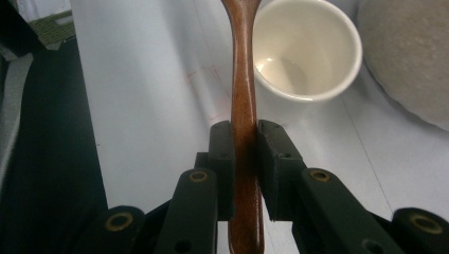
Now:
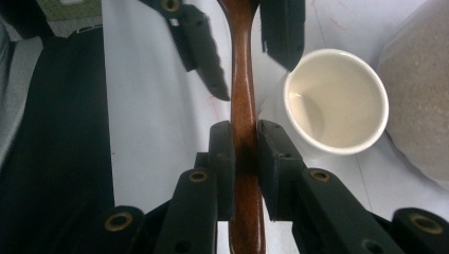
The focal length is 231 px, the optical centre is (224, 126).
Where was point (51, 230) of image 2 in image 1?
[62, 232]
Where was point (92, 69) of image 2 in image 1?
[80, 73]
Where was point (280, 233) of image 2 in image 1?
hidden
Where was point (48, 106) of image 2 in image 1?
[42, 114]
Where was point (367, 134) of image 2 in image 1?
[341, 78]
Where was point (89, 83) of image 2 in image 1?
[79, 87]
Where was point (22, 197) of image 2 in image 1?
[30, 203]
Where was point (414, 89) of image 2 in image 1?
[393, 25]
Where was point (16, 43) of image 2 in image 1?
[10, 62]
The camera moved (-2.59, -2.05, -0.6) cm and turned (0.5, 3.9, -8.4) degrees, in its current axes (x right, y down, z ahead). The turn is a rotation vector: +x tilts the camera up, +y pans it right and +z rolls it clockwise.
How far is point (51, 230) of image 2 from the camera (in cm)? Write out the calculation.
In image 1: (62, 232)
Lens distortion: small
With the camera's turn undone = (62, 232) rotated by (-0.5, -3.9, 8.4) degrees = (22, 213)
Shift in x = 22 - 51 = -29 px
Pixels from centre = 22 - 224 = -202 px
Depth = (focal length * move right - pixels from centre * move ahead) / shift = (231 * (-2.59) - (-202) * (-0.6)) / (-29) = (-598.29 - 121.2) / (-29) = -719.49 / (-29) = 24.8 cm
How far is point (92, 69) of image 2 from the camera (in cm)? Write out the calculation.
In image 1: (80, 73)
Lens distortion: small
With the camera's turn undone = (80, 73) rotated by (-0.5, -3.9, 8.4) degrees = (67, 50)
Shift in x = 67 - 92 = -25 px
Pixels from centre = 67 - 224 = -157 px
Depth = (focal length * move right - pixels from centre * move ahead) / shift = (231 * (-2.59) - (-157) * (-0.6)) / (-25) = (-598.29 - 94.2) / (-25) = -692.49 / (-25) = 27.7 cm
